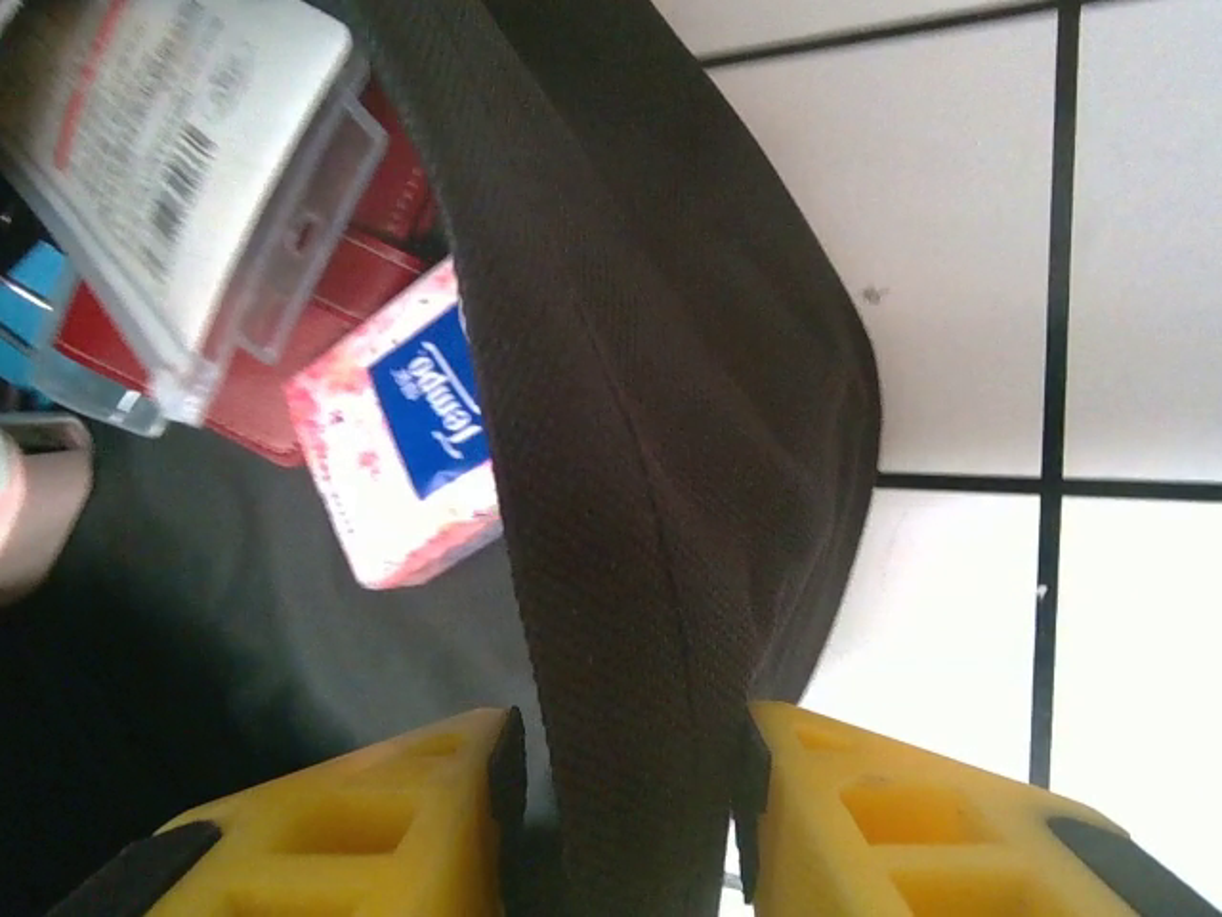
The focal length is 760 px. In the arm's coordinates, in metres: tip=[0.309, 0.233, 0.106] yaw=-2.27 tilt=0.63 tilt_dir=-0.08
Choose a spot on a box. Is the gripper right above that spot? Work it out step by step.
Box: pixel (191, 172)
Where the gripper would land: (627, 745)
Gap right in the picture ~ -0.096 m
Gap up in the picture ~ 0.096 m
Picture right, in the arm's axes = (cos(yaw), sin(yaw)) = (cos(-2.27), sin(-2.27)) = (-0.644, -0.765)
Picture up, in the arm's axes = (-sin(yaw), cos(yaw)) = (0.765, -0.644)
Move = gap right * picture right + gap up * picture up = -0.096 * (-0.644, -0.765) + 0.096 * (0.765, -0.644) = (0.135, 0.012) m
Target = tip + move = (0.309, 0.233) + (0.135, 0.012) = (0.444, 0.245) m
Distance to move = sqrt(0.135**2 + 0.012**2) = 0.136 m
Lined up (within 0.02 m)? 0.136 >= 0.02, so no
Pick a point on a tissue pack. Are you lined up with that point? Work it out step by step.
Tissue pack: pixel (411, 449)
Where the gripper would land: (627, 745)
Gap right in the picture ~ -0.063 m
Gap up in the picture ~ 0.041 m
Picture right, in the arm's axes = (cos(yaw), sin(yaw)) = (cos(-2.27), sin(-2.27)) = (-0.644, -0.765)
Picture up, in the arm's axes = (-sin(yaw), cos(yaw)) = (0.765, -0.644)
Move = gap right * picture right + gap up * picture up = -0.063 * (-0.644, -0.765) + 0.041 * (0.765, -0.644) = (0.072, 0.022) m
Target = tip + move = (0.309, 0.233) + (0.072, 0.022) = (0.381, 0.255) m
Distance to move = sqrt(0.072**2 + 0.022**2) = 0.075 m
Lined up (within 0.02 m)? 0.075 >= 0.02, so no
